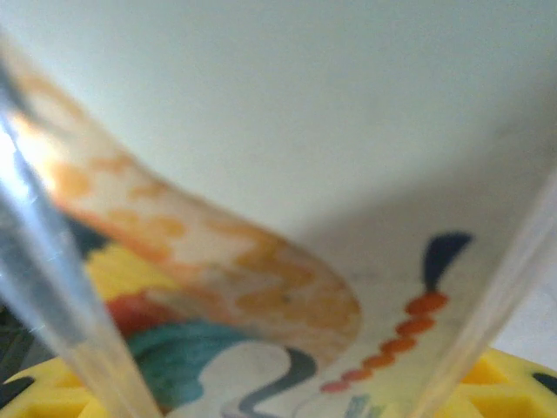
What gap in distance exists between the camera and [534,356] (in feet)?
1.20

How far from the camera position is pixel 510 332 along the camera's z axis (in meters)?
0.39

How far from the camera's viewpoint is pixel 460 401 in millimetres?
56

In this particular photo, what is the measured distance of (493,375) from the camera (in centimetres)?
6.3

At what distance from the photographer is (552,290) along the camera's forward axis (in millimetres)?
400

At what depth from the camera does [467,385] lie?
5.9cm

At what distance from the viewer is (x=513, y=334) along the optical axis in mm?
390

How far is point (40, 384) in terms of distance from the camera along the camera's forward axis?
0.197 ft
